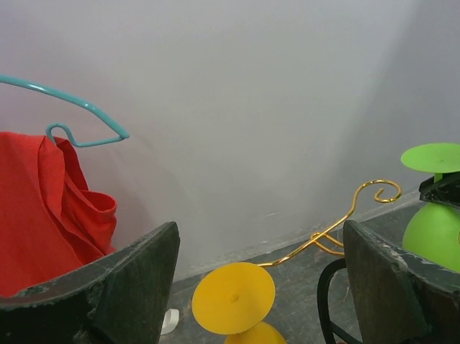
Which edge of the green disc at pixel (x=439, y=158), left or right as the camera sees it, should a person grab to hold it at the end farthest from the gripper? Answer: Right
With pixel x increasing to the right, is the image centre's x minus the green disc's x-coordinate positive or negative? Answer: Negative
